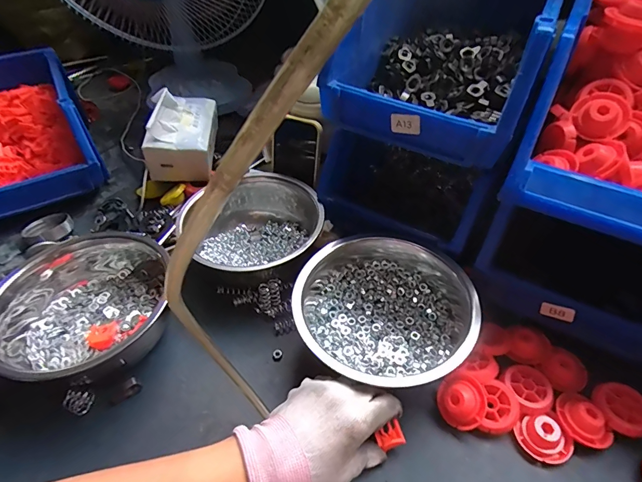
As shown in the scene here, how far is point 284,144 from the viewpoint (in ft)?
2.794

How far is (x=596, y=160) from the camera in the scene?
1.157 ft

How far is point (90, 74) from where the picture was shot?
3.156ft

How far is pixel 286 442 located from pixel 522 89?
0.351m

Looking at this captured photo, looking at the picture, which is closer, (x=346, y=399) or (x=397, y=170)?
(x=346, y=399)

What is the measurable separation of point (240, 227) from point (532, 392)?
1.387 ft

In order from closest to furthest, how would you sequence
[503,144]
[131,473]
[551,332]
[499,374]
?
[131,473] → [503,144] → [499,374] → [551,332]

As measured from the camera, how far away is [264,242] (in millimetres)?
558

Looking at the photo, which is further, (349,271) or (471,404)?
(349,271)

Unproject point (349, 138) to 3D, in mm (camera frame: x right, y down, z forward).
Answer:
(36, -129, 480)

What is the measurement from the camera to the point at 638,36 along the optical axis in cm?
37.8

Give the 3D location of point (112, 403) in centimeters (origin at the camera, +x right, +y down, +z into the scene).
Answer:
(-21.8, 17.1, 40.1)

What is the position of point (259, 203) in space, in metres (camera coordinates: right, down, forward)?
(-0.091, -0.055, 0.562)

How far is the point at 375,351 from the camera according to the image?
0.417 metres

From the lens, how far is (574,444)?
0.362 m

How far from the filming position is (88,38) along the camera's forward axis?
1031mm

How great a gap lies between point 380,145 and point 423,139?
201mm

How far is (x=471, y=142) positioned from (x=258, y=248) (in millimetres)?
317

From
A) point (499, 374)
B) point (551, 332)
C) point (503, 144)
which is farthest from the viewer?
point (551, 332)

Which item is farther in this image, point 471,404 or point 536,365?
point 536,365

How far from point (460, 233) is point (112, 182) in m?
0.588

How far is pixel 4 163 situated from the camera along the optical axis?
2.173 ft

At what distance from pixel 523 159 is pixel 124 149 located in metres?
0.708
